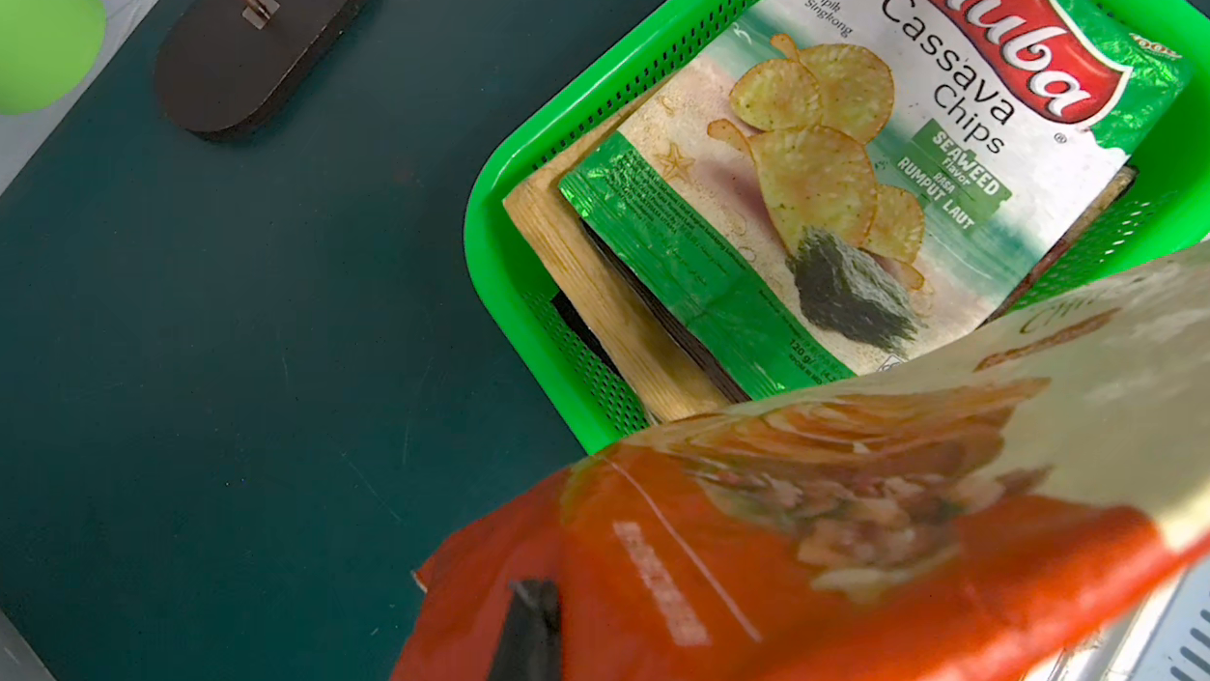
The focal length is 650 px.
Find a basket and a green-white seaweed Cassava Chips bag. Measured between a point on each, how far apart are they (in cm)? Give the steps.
Basket: pixel (1195, 164), depth ≈ 32.2 cm
Green-white seaweed Cassava Chips bag: pixel (848, 177), depth ≈ 32.1 cm
Offset in the image plane ≈ 17.4 cm
Depth offset = 32.2 - 32.1 = 0.1 cm
Distance = √(offset in the image plane² + depth offset²) = √(17.4² + 0.1²) = 17.4 cm
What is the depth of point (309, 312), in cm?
47.5
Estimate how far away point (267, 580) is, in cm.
43.6
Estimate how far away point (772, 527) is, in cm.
9.1
